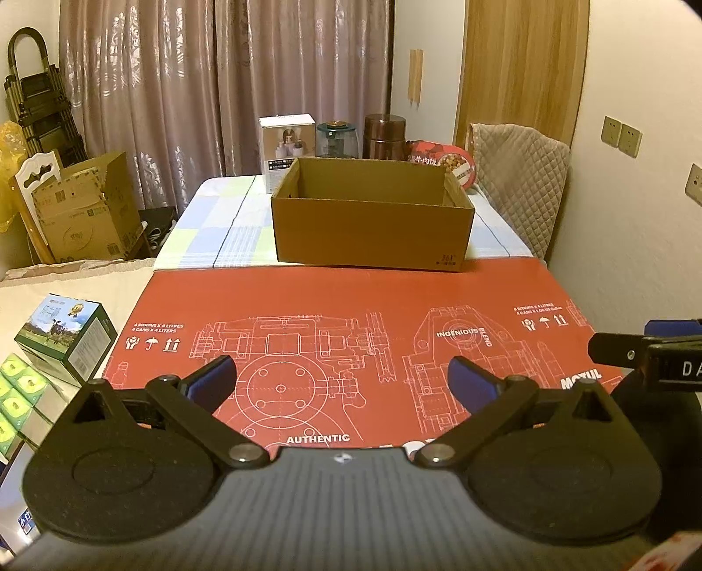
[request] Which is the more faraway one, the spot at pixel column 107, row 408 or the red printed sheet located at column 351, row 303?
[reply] The red printed sheet located at column 351, row 303.
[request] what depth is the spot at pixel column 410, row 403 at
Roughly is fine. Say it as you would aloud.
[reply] Thirty-six centimetres.
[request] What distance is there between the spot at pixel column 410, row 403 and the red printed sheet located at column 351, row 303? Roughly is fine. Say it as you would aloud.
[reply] Nineteen centimetres.
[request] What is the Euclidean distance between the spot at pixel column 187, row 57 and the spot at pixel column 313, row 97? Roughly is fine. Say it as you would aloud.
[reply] Seventy-one centimetres.
